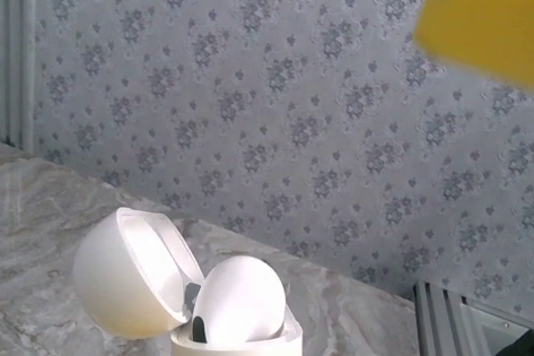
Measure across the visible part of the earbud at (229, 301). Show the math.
True span ≈ 1.5 cm
Edge pixels: (195, 301), (285, 301)
Span in the image = 285 - 195 = 90 px
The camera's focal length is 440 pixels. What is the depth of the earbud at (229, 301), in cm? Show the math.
Depth = focal length · true span / span in the image = 440 · 1.5 / 90 = 7.3 cm
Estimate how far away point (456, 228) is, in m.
0.655
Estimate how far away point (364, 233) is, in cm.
69.8
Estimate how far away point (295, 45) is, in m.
0.604
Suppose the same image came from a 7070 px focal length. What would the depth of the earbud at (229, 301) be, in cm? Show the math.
Depth = focal length · true span / span in the image = 7070 · 1.5 / 90 = 117.8 cm
